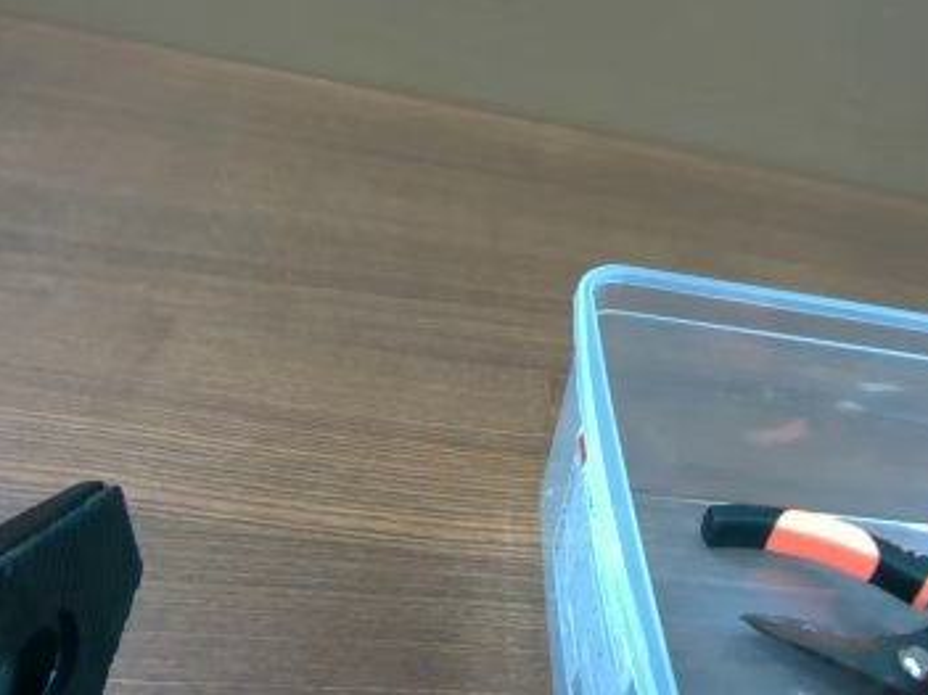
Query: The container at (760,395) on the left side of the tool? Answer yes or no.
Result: No.
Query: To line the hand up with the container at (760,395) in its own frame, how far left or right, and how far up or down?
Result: Right by 8.1 cm, down by 12.8 cm.
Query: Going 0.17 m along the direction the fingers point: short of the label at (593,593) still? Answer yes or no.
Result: No.
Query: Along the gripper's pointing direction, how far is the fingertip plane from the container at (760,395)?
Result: Approximately 19.1 cm.
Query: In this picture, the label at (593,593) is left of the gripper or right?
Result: Right.
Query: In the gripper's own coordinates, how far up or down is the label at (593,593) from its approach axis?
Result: Down by 10.8 cm.
